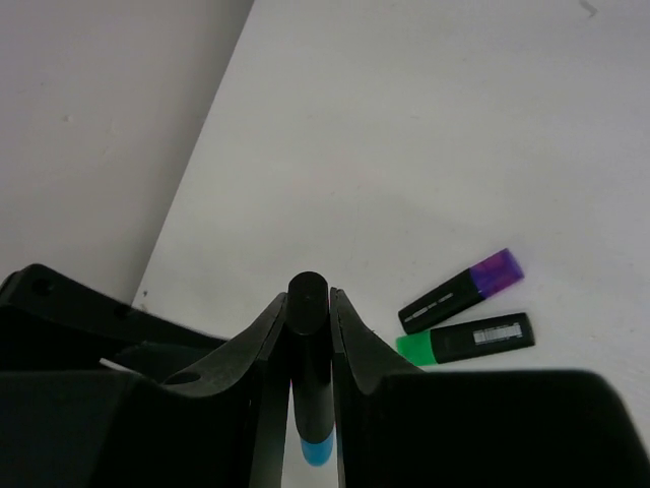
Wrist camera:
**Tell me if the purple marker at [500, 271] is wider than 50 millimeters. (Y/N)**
N

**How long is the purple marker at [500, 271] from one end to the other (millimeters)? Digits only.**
102

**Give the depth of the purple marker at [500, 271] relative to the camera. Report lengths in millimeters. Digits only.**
291

